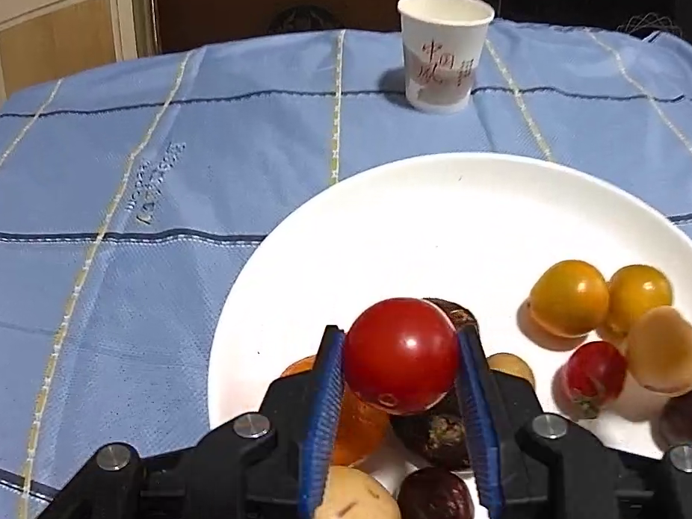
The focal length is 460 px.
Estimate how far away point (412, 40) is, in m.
0.322
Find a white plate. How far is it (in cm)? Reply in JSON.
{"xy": [465, 198], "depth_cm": 26.4}
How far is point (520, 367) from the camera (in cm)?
17.6
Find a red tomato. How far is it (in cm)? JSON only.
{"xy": [402, 355], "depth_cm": 10.8}
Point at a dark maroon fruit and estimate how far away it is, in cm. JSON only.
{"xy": [434, 508], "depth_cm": 13.5}
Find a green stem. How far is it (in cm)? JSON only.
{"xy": [588, 408], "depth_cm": 17.5}
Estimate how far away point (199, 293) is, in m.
0.230
